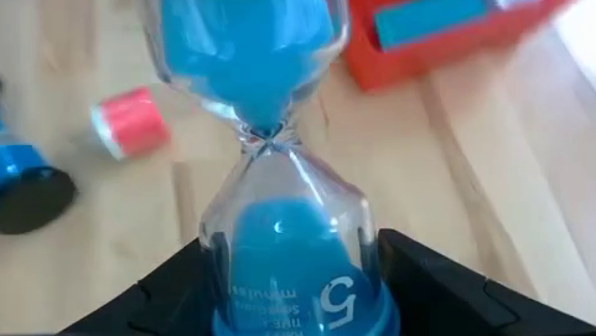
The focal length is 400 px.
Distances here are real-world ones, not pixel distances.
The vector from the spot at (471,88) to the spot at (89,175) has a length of 25 centimetres.
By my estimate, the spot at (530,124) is 27 centimetres from the camera.
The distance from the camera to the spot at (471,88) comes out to 27 centimetres.
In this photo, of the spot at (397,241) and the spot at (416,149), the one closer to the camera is the spot at (397,241).
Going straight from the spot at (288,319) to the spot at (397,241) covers 4 centimetres.
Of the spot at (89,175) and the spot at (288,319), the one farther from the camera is the spot at (89,175).
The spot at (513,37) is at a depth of 27 centimetres.
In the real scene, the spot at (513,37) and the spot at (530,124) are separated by 6 centimetres, point to point.
